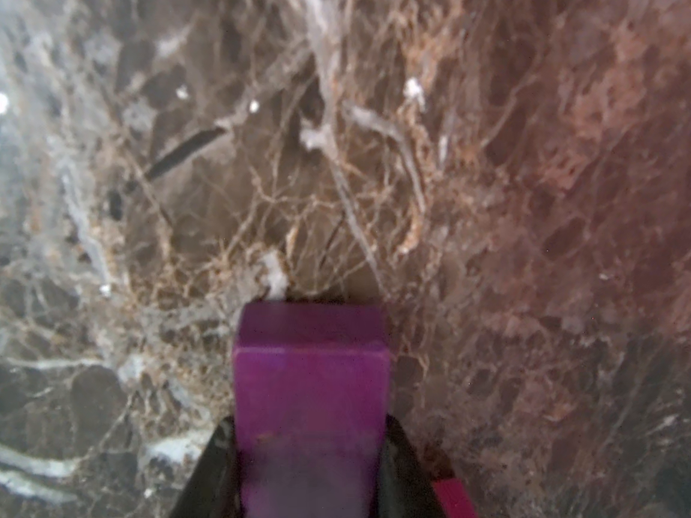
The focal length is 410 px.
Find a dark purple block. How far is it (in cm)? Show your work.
Location: (313, 358)
Endpoints: (236, 428), (383, 428)
Size in pixels = 383 − 236 = 147 px
True size ≈ 2.9 cm
Distance = focal length × true size / size in pixels = 410 × 2.9 / 147 = 8.1 cm
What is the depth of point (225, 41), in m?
0.068
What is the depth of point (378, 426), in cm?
8.0
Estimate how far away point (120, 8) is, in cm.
6.5
